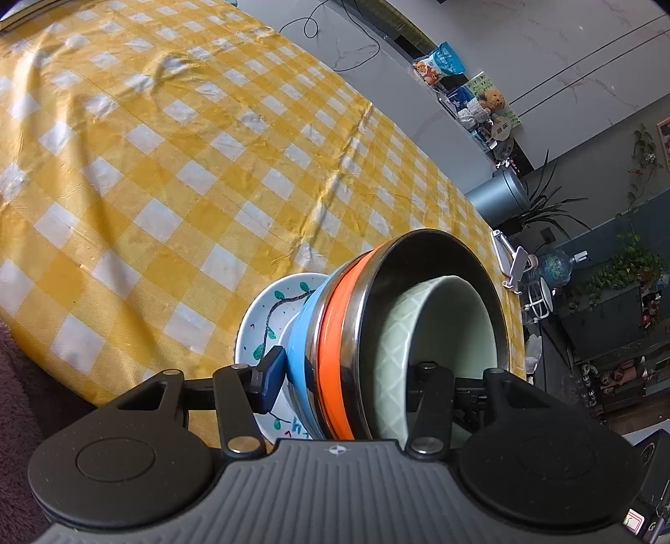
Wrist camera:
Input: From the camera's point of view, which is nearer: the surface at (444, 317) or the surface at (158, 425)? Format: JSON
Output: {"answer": "surface at (158, 425)"}
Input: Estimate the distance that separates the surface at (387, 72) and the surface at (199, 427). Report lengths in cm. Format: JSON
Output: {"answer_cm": 150.9}
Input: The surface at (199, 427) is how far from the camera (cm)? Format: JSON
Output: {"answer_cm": 16.1}
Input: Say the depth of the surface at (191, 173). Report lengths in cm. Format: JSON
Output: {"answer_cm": 22.3}
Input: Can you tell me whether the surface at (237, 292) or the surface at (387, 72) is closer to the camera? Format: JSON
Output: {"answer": "surface at (237, 292)"}
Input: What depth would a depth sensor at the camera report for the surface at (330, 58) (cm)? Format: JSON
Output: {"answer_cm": 119.5}
